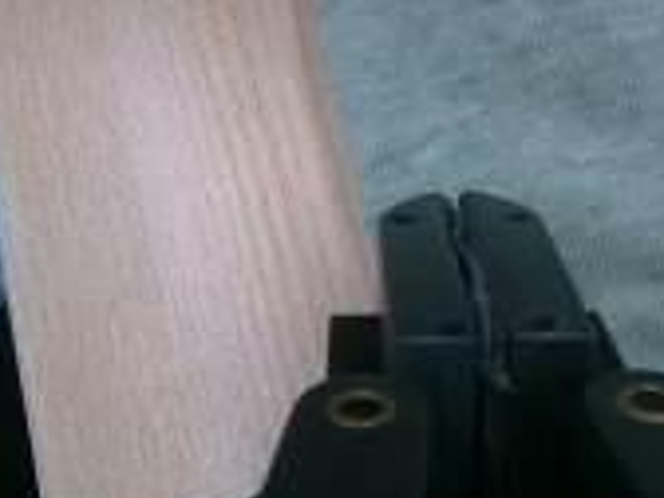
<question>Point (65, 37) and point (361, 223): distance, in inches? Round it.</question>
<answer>2 inches</answer>
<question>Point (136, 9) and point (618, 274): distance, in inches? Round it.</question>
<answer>3 inches</answer>
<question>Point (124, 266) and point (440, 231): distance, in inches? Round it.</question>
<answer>2 inches</answer>
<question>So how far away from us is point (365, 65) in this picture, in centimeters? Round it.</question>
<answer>12 centimeters</answer>
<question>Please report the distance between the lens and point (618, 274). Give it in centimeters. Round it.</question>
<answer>11 centimeters</answer>
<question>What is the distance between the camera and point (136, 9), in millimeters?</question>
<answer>133 millimeters</answer>
